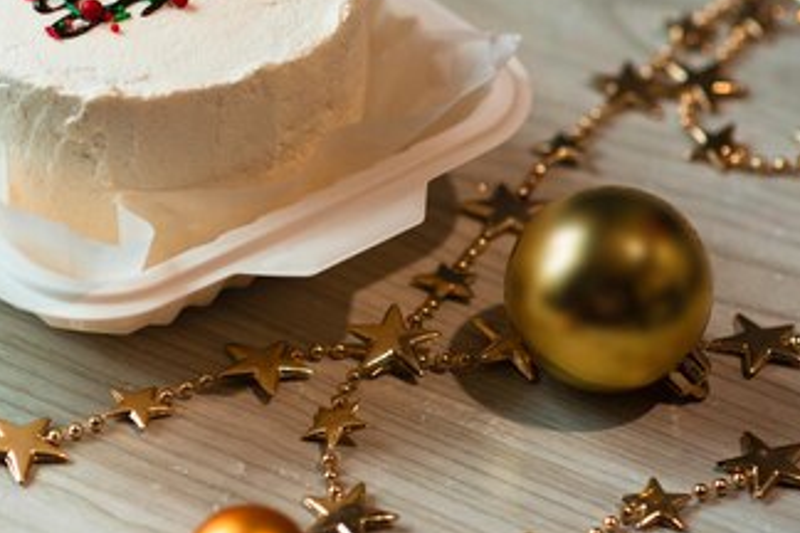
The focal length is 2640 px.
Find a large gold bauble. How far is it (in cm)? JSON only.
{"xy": [608, 289], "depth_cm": 53.8}
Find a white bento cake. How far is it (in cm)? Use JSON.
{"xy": [127, 16], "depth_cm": 56.3}
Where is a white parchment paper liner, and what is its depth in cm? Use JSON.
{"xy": [146, 220], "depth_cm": 55.1}
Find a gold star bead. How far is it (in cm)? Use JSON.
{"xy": [20, 447], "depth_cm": 54.4}
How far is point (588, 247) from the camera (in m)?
0.540
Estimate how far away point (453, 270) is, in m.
0.586
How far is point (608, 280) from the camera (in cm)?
53.8
